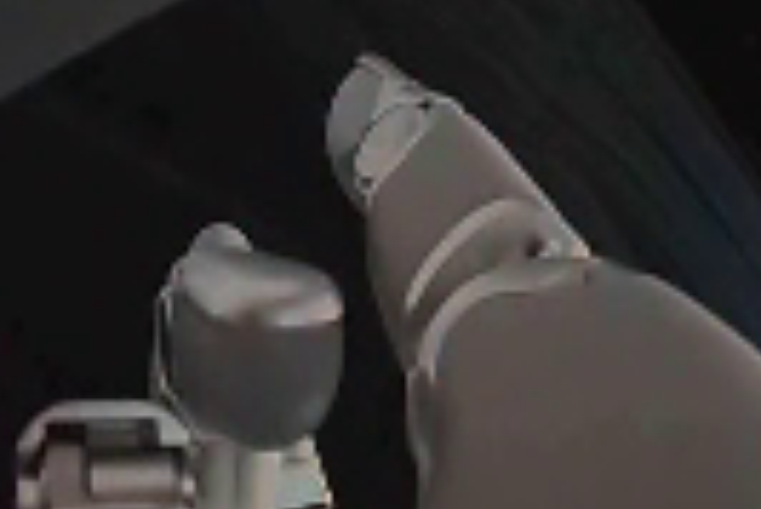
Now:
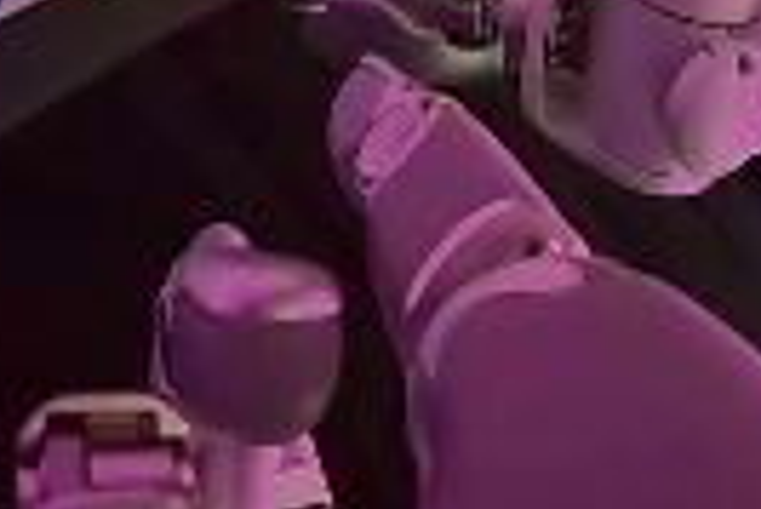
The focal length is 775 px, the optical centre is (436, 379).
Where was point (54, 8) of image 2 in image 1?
out of view
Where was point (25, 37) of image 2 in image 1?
out of view
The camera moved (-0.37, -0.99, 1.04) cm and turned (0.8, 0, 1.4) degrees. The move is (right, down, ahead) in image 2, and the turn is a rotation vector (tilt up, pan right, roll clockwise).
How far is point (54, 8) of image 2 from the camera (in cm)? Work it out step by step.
In image 1: out of view, so can't triangulate
Depth ≈ 32.8 cm
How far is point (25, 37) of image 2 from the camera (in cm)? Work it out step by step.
In image 1: out of view, so can't triangulate
Depth ≈ 32.0 cm
